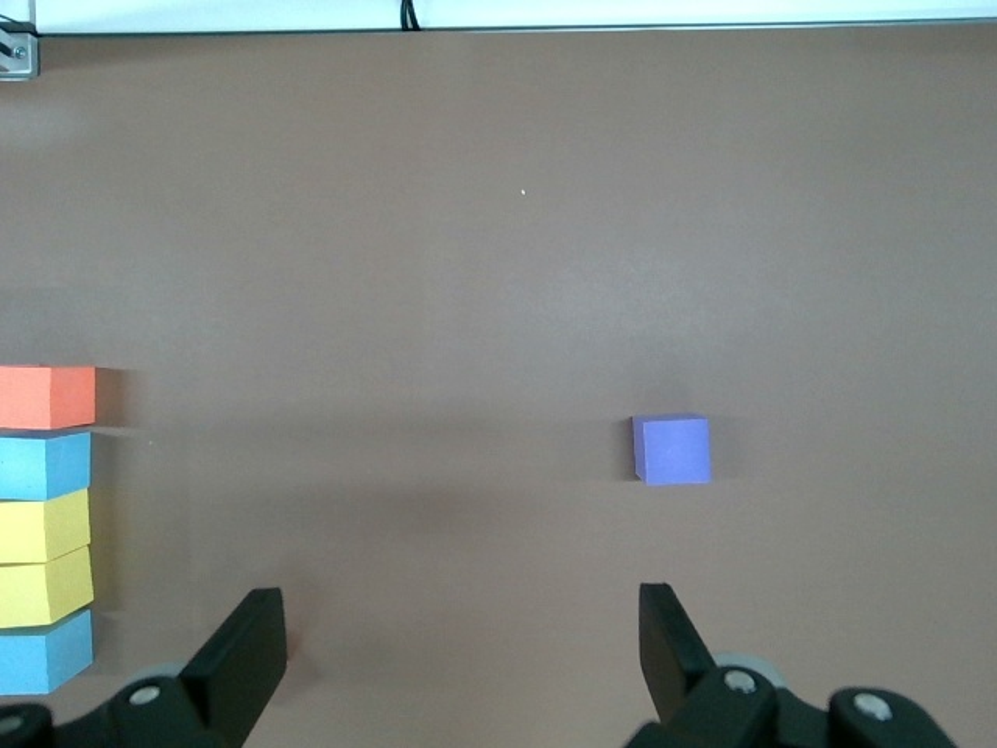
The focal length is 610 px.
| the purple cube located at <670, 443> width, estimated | 3 inches |
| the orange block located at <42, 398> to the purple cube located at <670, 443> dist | 23 inches |
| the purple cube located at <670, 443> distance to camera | 22 inches |
